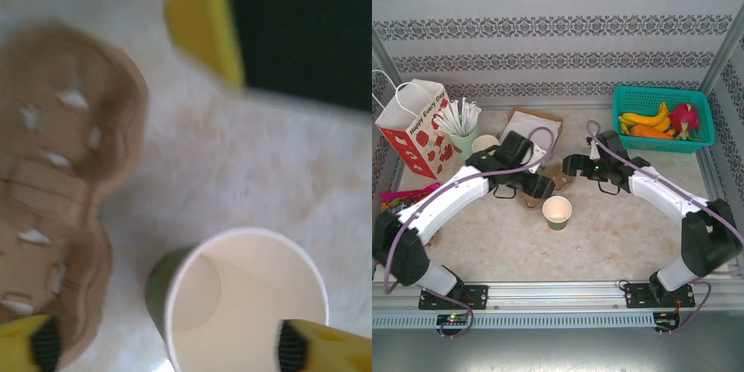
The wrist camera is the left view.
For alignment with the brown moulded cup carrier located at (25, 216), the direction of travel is left.
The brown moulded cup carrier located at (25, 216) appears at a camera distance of 8.9 inches.
